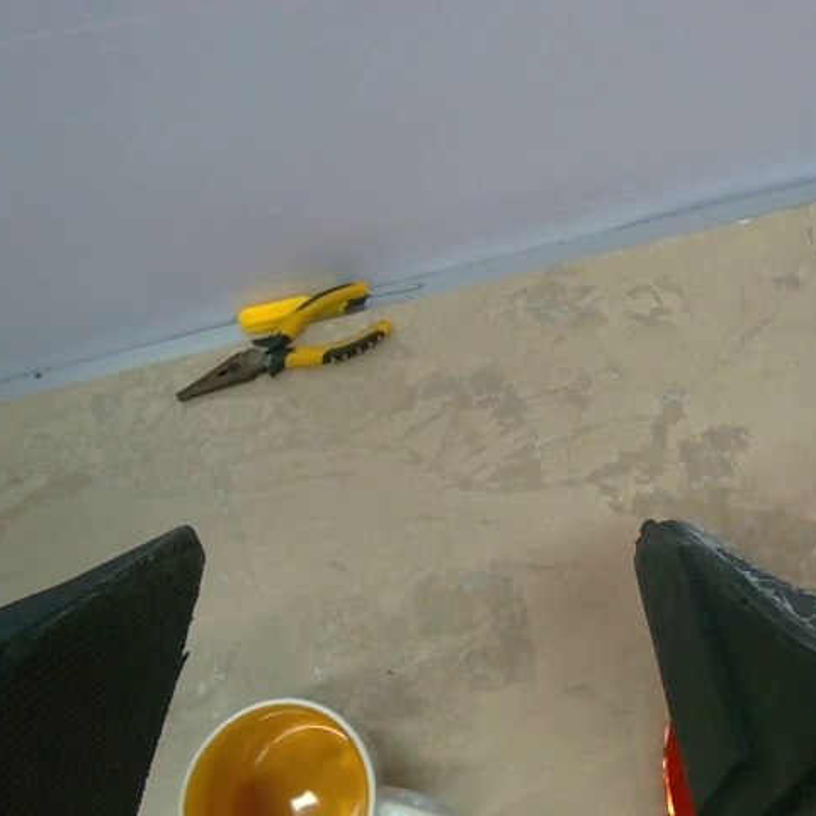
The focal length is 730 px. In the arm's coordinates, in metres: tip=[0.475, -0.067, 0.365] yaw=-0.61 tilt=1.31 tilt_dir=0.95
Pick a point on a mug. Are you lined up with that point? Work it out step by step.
Mug: pixel (281, 764)
Going straight down, the gripper lands at: (422, 709)
Error right in the picture ≈ -0.080 m
Error up in the picture ≈ -0.032 m
Picture right, in the arm's axes = (cos(yaw), sin(yaw)) = (cos(-0.61), sin(-0.61)) = (0.820, -0.573)
Picture up, in the arm's axes = (-sin(yaw), cos(yaw)) = (0.573, 0.820)
Move = error right * picture right + error up * picture up = -0.080 * (0.820, -0.573) + (-0.032) * (0.573, 0.820) = (-0.084, 0.020) m
Target = tip + move = (0.475, -0.067) + (-0.084, 0.020) = (0.391, -0.047) m
Distance to move = sqrt((-0.084)^2 + 0.020^2) = 0.086 m
Lined up (within 0.02 m)? 0.086 >= 0.02, so no
